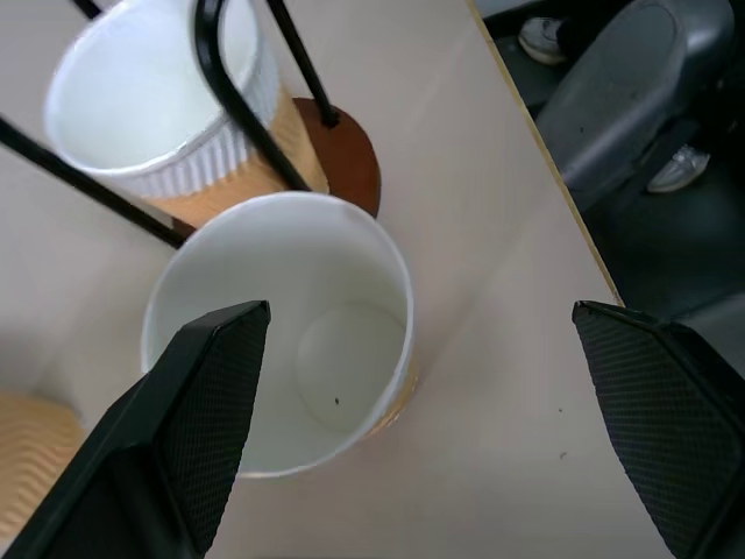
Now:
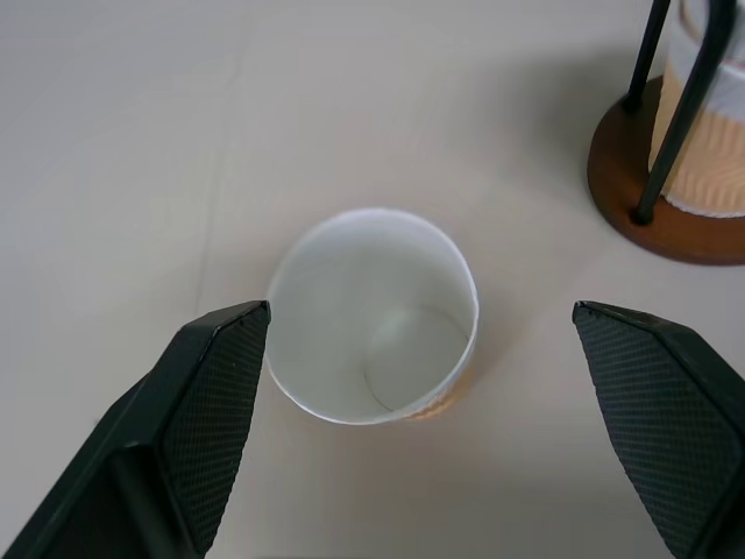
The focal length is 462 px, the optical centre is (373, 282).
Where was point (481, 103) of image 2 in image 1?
hidden
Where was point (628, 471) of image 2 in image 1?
on the gripper
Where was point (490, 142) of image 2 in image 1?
hidden
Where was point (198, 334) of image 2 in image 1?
on the gripper
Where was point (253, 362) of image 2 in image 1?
on the gripper
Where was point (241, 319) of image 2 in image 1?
on the gripper
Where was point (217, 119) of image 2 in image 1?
out of view
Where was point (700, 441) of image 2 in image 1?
on the gripper
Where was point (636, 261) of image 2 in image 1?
hidden
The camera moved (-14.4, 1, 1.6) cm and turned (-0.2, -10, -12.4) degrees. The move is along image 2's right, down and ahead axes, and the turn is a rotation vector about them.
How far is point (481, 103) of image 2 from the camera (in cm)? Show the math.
Same point in image 1: hidden, so can't triangulate
Depth by eye ~ 26.0 cm
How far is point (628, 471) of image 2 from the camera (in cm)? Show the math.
Same point in image 1: it moves with the camera, so can't triangulate
Depth by eye ~ 8.3 cm
